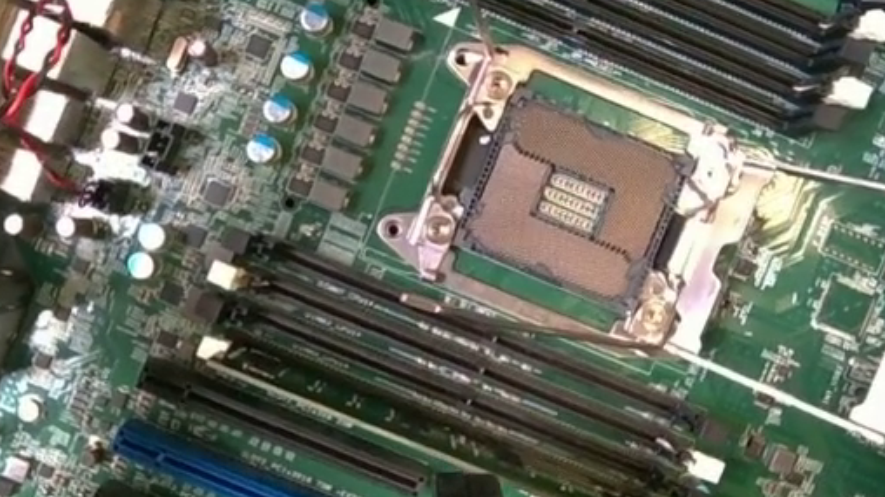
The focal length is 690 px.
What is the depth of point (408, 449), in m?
0.212
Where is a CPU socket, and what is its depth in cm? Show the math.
Position in the image: (619, 218)
Edge pixels: (443, 150), (715, 262)
Size in pixels = sqrt((715 - 443)^2 + (262 - 150)^2) = 294 px
True size ≈ 8.6 cm
Distance = focal length * true size / size in pixels = 690 * 8.6 / 294 = 20.2 cm
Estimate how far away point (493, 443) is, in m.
0.207
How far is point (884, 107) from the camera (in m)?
0.210
